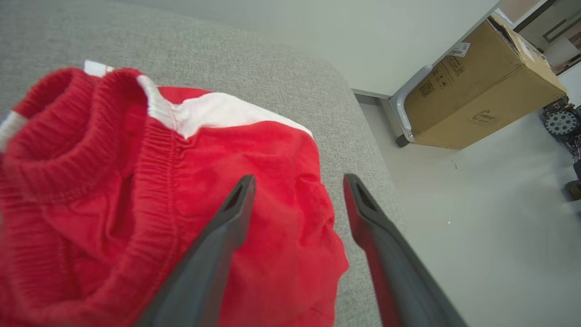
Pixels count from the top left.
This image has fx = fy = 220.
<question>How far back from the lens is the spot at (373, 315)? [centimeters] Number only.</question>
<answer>15.2</answer>
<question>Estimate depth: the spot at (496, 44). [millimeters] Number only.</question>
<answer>721</answer>
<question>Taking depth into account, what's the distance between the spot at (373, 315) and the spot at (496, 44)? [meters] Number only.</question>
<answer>0.992</answer>
